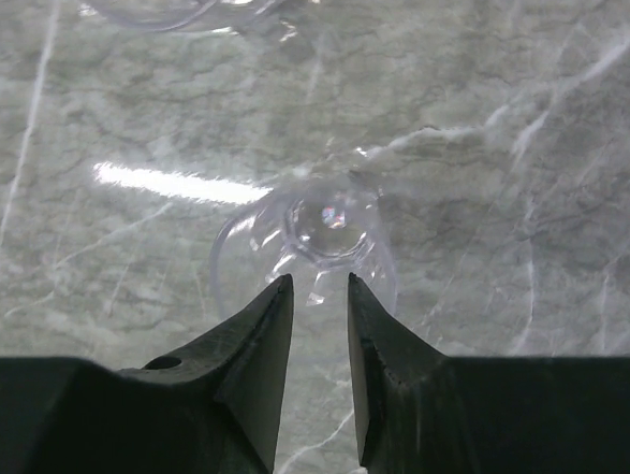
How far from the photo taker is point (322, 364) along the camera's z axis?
240 millimetres

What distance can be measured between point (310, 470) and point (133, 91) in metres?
0.244

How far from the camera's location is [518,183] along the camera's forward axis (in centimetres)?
18.2

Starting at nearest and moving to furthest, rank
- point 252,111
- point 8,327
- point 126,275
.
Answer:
point 252,111, point 126,275, point 8,327

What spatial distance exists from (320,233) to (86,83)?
0.444 ft

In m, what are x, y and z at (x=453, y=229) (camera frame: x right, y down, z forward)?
(0.065, -0.004, 0.196)

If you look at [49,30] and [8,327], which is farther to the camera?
[8,327]

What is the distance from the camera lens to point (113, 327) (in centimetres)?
26.2

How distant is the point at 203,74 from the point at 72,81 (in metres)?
0.069

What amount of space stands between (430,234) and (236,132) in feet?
0.341

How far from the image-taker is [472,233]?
195mm

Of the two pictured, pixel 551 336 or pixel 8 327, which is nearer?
pixel 551 336

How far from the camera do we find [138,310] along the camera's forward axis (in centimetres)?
25.2

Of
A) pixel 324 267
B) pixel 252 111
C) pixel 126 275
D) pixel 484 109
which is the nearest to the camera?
pixel 484 109

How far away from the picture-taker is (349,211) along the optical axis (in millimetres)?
203

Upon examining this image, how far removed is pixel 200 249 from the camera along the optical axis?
22.9cm

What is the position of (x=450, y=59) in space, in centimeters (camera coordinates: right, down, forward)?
(5.6, -7.3, 17.1)

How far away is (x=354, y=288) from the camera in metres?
0.128

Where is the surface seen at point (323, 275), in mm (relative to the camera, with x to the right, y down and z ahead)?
(5, 20, 219)

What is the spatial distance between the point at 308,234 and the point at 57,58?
0.148m

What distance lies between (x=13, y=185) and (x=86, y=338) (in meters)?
0.100

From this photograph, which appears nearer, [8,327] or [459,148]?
[459,148]

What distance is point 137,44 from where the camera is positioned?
196 millimetres
